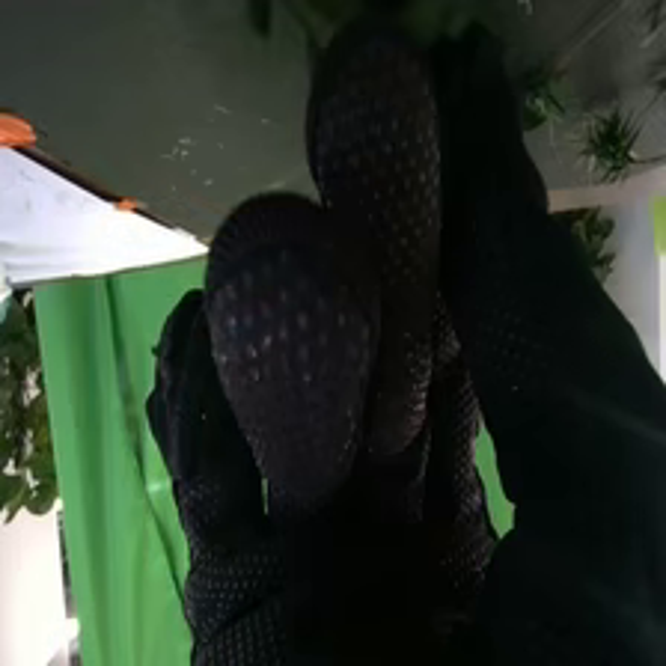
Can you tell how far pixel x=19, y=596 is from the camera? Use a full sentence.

The distance between the lens and pixel x=19, y=596 is 8.3 feet.

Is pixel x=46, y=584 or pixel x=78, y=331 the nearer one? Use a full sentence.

Looking at pixel x=46, y=584 and pixel x=78, y=331, the camera sits closer to pixel x=78, y=331.

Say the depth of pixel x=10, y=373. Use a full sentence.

The z-distance from the camera to pixel x=10, y=373 is 7.7 feet.

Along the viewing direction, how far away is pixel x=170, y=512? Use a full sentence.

Pixel x=170, y=512 is at a depth of 4.3 feet.

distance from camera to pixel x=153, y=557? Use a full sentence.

In camera coordinates, pixel x=153, y=557 has a depth of 4.3 feet.

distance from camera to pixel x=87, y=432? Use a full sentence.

From where the picture was taken, pixel x=87, y=432 is about 4.1 feet away.

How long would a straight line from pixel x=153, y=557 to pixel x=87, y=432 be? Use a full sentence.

The actual distance between pixel x=153, y=557 and pixel x=87, y=432 is close to 1.2 feet.

